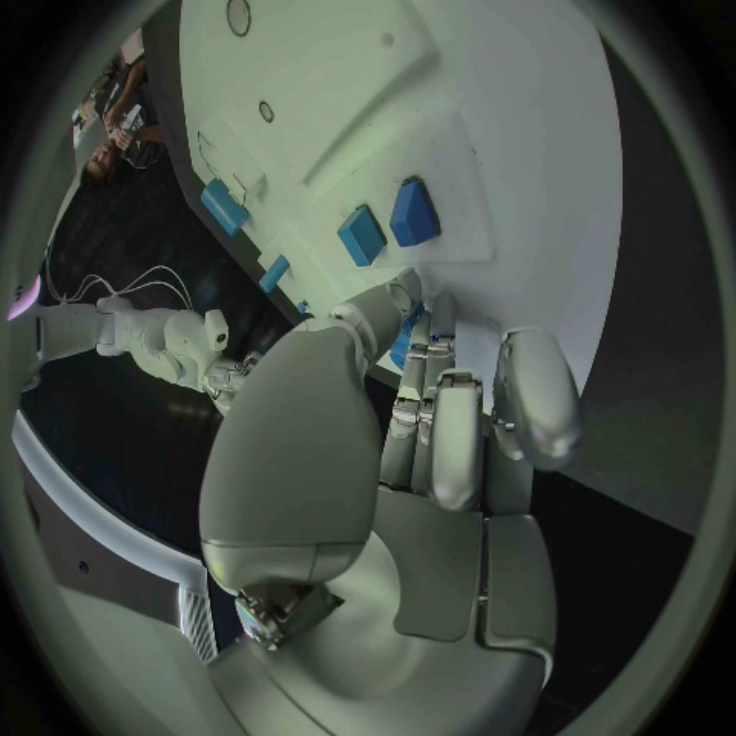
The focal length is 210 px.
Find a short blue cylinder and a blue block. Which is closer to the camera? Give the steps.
Short blue cylinder: pixel (269, 279), depth ≈ 21.2 cm
Blue block: pixel (361, 233), depth ≈ 10.4 cm
Compare the depths: 10.4 < 21.2
Closer to the camera: blue block
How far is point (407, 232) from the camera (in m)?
0.079
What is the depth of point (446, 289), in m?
0.123
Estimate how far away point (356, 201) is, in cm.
10.5
